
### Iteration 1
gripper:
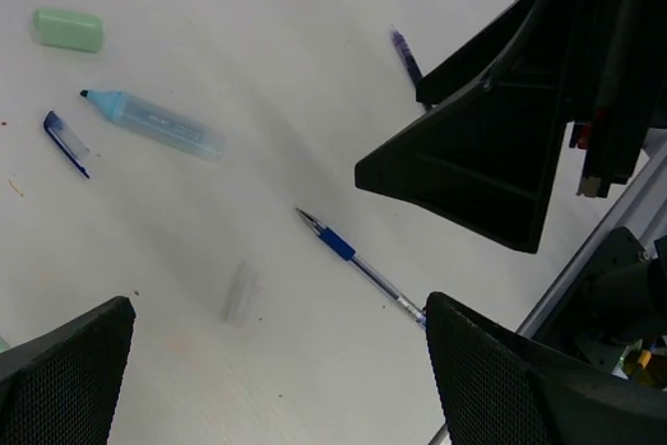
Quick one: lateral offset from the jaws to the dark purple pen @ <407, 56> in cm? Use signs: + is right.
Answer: 12.2

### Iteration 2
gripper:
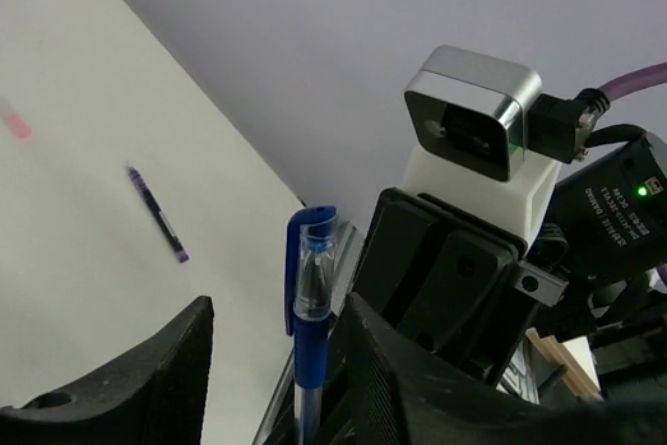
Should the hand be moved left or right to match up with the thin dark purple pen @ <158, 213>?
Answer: left
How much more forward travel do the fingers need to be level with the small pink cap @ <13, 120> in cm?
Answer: 29.7
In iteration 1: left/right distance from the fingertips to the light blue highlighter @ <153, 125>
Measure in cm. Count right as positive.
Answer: -8.5
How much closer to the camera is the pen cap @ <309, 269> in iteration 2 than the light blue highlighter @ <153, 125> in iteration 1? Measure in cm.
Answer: 20.8
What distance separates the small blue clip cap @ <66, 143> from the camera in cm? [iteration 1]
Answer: 32.5
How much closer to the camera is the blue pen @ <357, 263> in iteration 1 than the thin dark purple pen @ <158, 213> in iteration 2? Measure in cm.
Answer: 14.7
